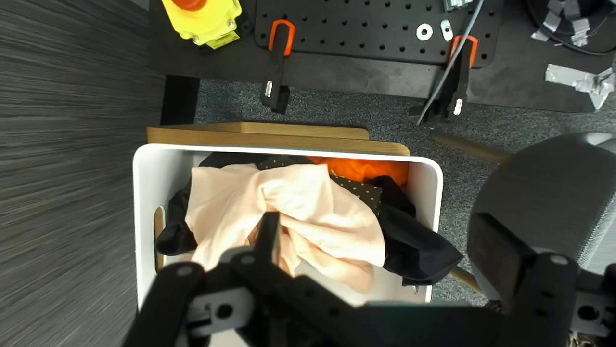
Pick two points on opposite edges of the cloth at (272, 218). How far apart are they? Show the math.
Physical span: about 26.6 cm
Endpoints: (188, 207), (383, 234)
Apparent span = sqrt((383 - 188)^2 + (234 - 207)^2) = 197 px
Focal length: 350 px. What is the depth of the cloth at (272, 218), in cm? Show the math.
Depth = focal length * physical span / apparent span = 350 * 26.6 / 197 = 47.3 cm
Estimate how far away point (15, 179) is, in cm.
56.2
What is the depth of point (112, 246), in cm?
89.2
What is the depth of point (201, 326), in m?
0.11
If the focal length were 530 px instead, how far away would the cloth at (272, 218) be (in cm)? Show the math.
Depth = focal length * physical span / apparent span = 530 * 26.6 / 197 = 71.6 cm
